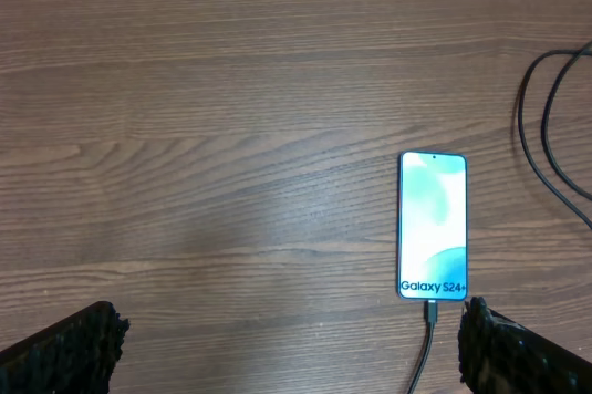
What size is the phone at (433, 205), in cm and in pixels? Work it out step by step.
Actual size ~ 15.6 cm
Edges: (432, 299), (434, 153)
Size in the image = sqrt((434 - 432)**2 + (299 - 153)**2) = 146 px
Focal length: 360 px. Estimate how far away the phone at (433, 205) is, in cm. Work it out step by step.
Depth = focal length * actual size / size in the image = 360 * 15.6 / 146 = 38.5 cm
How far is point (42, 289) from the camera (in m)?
0.350
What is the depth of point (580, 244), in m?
0.406
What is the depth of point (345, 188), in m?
0.390
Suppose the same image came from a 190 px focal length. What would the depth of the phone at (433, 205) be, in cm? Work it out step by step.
Depth = focal length * actual size / size in the image = 190 * 15.6 / 146 = 20.3 cm
